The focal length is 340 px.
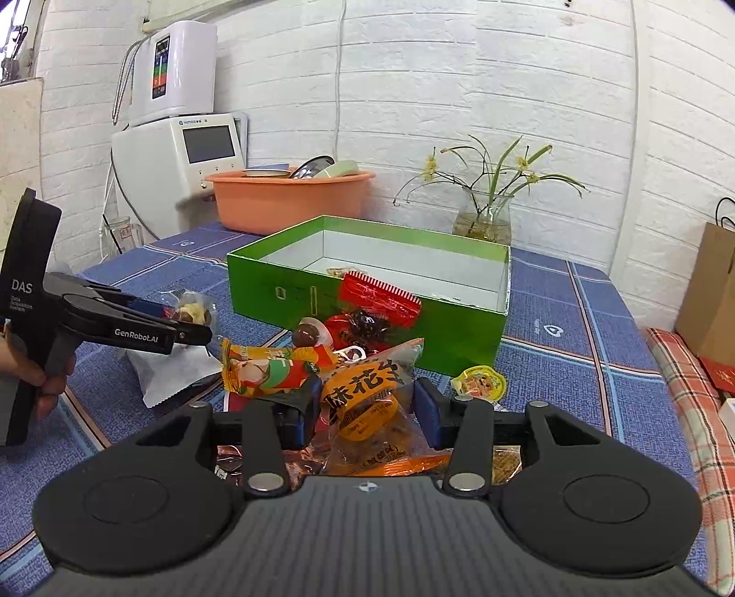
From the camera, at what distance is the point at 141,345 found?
0.617ft

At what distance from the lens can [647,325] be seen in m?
0.584

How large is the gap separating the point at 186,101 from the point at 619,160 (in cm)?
101.4

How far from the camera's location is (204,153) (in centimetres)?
74.4

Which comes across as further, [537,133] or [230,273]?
[537,133]

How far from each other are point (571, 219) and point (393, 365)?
0.644m

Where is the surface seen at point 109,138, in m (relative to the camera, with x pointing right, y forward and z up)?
(-0.891, 0.825, 0.546)

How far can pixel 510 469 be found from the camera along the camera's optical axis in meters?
0.149

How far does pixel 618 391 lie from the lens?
0.261 meters

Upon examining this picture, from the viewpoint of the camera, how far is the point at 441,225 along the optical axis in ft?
2.405

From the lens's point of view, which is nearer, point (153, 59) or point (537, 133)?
point (537, 133)

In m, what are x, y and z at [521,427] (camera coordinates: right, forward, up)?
(0.041, 0.082, -0.035)

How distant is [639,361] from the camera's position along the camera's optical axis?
30.3 cm

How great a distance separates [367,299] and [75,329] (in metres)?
0.218

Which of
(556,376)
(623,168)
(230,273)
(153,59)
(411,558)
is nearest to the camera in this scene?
(411,558)

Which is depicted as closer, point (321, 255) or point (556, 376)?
point (556, 376)

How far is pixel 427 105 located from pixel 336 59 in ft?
0.853

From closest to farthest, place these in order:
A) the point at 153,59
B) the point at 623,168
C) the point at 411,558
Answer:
the point at 411,558 → the point at 623,168 → the point at 153,59

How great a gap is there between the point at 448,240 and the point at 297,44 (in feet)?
2.252

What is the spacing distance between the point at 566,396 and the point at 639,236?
1.700 feet

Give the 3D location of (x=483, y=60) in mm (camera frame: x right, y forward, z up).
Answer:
(235, 548, 485)

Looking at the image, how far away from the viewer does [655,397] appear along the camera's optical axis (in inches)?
9.69

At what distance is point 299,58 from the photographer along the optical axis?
70.5 centimetres
